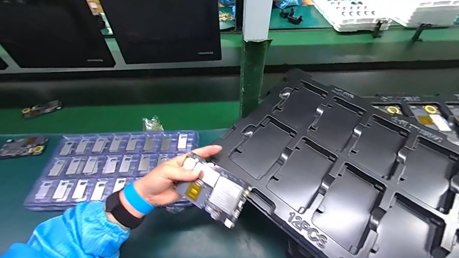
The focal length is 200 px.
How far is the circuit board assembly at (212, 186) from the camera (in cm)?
31.2
